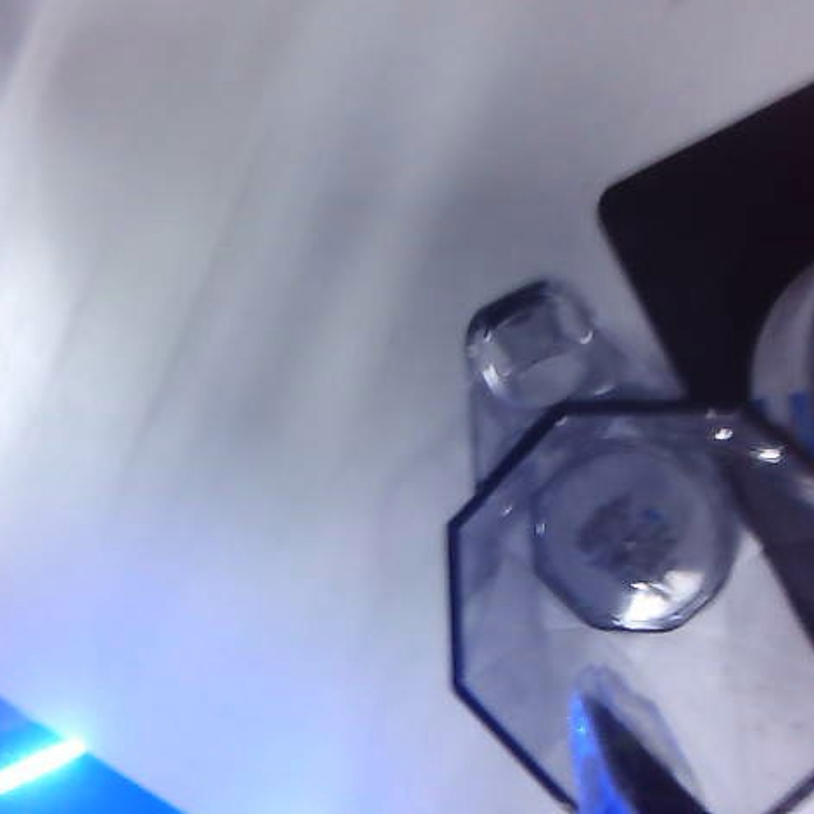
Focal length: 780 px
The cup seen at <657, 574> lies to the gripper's right.
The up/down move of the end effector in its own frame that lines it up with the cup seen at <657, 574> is 3.4 inches down.
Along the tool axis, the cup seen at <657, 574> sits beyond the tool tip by 4.5 inches.
